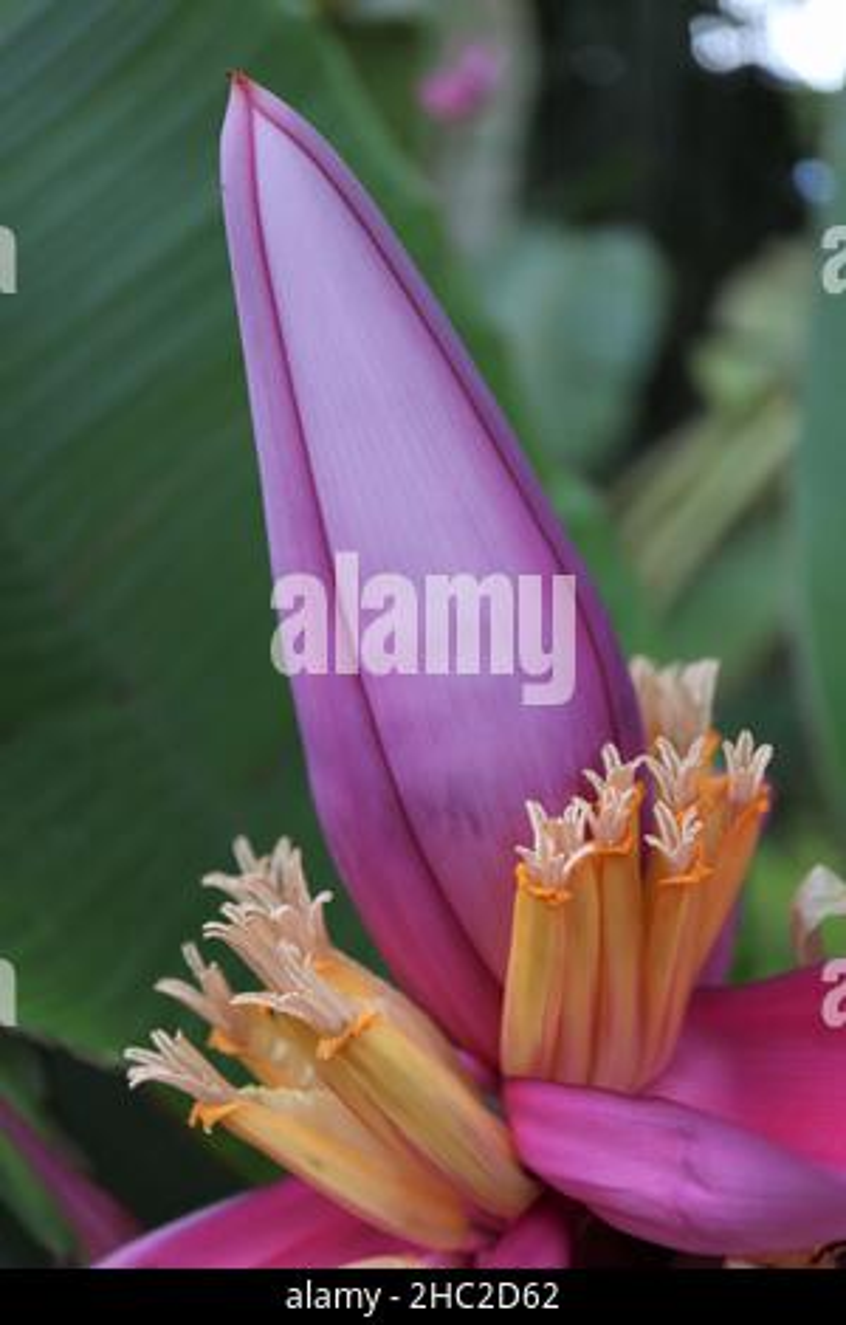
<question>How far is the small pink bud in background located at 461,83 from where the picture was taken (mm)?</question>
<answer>1337 mm</answer>
